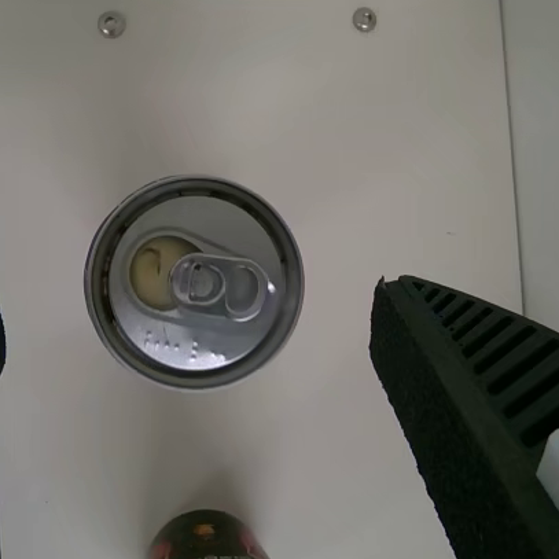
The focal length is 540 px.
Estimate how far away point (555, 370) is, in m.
0.078
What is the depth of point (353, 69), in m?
0.300
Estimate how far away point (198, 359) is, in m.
0.139
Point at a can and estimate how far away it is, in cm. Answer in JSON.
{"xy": [195, 276], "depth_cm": 13.7}
